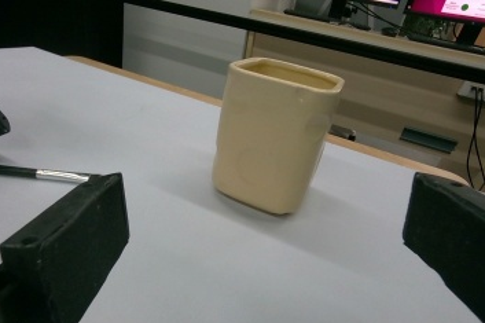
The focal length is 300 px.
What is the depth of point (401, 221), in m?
0.271
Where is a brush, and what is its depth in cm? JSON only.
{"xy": [17, 171], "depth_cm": 23.3}
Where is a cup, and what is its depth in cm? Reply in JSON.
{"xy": [276, 138], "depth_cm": 21.1}
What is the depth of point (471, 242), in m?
0.069
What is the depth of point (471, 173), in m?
1.239
